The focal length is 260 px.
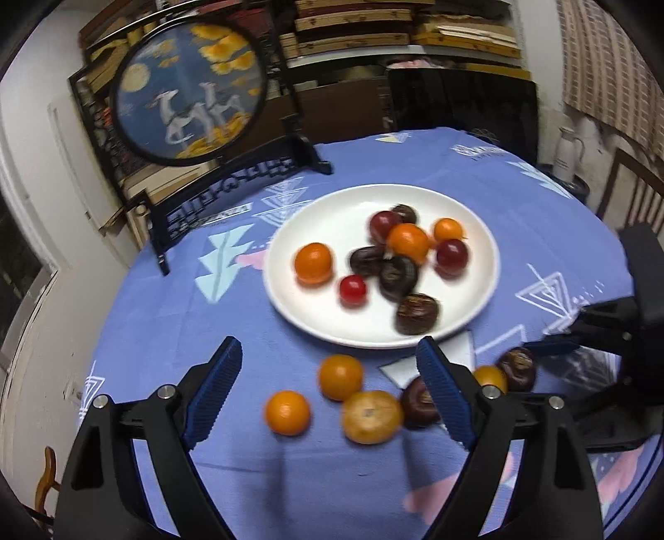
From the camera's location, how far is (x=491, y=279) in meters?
0.202

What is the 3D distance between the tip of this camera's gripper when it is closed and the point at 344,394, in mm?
71

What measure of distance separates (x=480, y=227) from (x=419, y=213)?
3.59 inches

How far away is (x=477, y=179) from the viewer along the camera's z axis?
378 mm

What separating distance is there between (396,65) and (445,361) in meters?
1.374

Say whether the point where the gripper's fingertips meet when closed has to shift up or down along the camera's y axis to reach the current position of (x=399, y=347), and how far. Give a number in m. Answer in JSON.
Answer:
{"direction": "down", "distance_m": 0.020}

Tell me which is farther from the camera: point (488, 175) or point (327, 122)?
point (327, 122)

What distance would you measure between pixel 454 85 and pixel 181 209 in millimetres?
1237

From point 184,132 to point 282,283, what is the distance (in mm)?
343

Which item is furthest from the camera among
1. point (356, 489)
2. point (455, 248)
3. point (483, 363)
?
point (455, 248)

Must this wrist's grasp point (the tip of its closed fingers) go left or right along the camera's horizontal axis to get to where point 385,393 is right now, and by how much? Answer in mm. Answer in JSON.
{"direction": "right", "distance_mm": 41}

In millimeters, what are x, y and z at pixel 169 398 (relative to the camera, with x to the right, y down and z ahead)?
(-53, 41, 65)

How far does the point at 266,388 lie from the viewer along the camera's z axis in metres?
0.208

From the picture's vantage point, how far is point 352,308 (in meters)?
0.246

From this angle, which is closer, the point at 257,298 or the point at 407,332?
the point at 407,332

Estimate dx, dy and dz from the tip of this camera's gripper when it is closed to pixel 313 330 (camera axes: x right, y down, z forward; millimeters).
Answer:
(-11, 11, 70)

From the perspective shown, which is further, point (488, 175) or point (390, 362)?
point (488, 175)

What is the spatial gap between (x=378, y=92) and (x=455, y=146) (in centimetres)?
74.6

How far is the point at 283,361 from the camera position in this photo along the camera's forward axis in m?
0.225

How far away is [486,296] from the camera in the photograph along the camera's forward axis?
0.190m

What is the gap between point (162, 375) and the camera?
0.757 ft

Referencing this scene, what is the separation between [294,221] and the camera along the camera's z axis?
32.7 centimetres

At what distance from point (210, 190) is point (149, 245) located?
7.90 inches

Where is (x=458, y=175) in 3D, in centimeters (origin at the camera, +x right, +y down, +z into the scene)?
(23.5, -17.6, 39.5)

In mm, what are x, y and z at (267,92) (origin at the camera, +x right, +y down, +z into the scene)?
(-120, -352, 396)

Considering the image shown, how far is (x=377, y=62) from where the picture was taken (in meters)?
0.956

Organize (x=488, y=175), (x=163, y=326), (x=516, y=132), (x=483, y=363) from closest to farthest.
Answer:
(x=483, y=363), (x=163, y=326), (x=488, y=175), (x=516, y=132)
